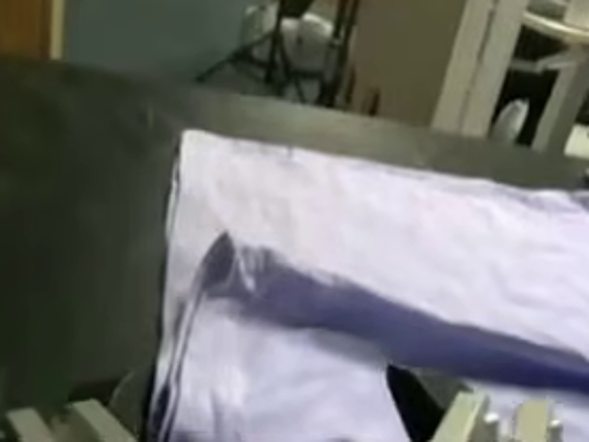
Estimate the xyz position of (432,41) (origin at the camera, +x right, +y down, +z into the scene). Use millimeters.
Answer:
(264, -348, 1383)

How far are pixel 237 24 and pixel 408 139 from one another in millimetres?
4438

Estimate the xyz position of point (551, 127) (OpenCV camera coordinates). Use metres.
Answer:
(0.559, -0.206, 1.578)

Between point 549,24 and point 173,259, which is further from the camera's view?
point 549,24

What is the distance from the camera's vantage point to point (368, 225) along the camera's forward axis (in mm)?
408

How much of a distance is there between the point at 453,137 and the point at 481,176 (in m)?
0.078

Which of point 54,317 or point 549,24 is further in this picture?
point 549,24

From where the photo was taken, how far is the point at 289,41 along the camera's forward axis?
377.0cm

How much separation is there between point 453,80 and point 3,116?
3.299 feet

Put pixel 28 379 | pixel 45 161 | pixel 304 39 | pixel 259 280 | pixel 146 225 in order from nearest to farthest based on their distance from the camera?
pixel 28 379, pixel 259 280, pixel 146 225, pixel 45 161, pixel 304 39

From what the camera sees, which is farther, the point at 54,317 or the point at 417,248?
the point at 417,248

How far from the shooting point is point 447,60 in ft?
4.274

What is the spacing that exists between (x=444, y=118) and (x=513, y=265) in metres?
0.970

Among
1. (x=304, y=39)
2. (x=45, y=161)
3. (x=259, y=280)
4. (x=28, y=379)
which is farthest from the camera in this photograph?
(x=304, y=39)

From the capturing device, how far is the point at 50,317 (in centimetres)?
27.4

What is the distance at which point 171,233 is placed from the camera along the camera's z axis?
1.149 feet

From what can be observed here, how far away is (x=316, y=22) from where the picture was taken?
3.797 metres

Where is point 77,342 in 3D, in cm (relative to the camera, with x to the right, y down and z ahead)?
(-8.4, 4.7, 26.6)

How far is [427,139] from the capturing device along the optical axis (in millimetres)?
579

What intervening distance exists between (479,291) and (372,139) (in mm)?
211

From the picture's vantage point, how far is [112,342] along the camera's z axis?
27.0cm

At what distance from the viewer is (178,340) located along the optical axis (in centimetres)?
27.2

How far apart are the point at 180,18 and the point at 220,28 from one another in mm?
280
